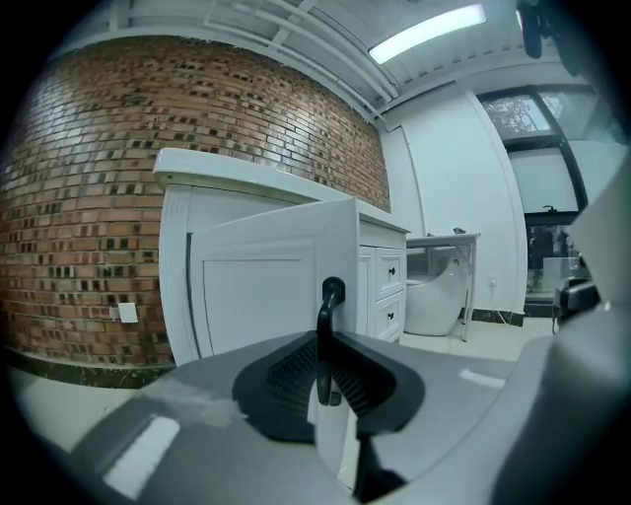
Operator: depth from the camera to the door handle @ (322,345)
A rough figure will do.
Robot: 4 in.
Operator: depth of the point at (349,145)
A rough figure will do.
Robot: 51 in.
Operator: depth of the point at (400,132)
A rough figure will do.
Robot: 63 in.
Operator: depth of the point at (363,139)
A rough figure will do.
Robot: 59 in.
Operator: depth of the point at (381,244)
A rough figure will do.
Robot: 25 in.
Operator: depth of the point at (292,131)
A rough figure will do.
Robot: 35 in.
